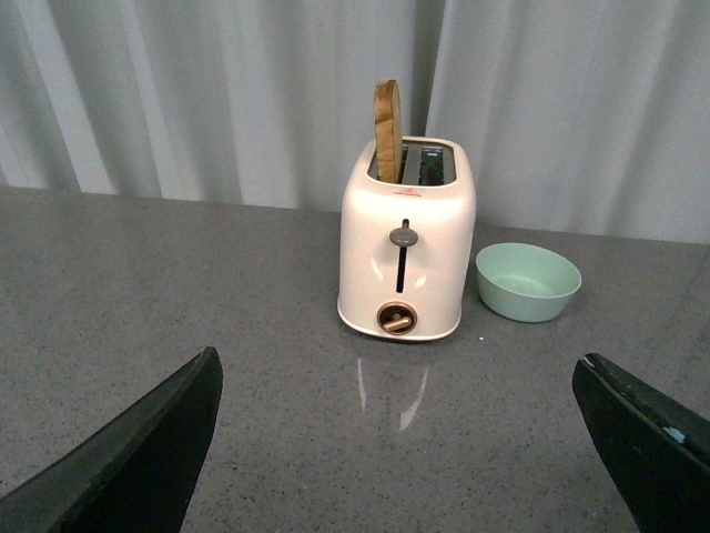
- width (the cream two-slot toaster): 12 centimeters
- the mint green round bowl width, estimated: 11 centimeters
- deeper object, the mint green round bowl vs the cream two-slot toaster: the mint green round bowl
